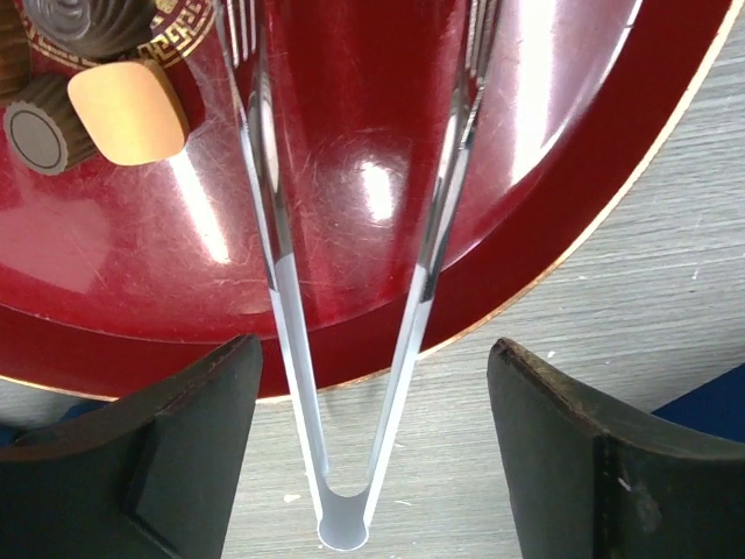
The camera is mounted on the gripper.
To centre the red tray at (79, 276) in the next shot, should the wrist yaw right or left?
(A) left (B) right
A
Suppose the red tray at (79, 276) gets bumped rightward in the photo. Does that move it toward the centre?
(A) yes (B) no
A
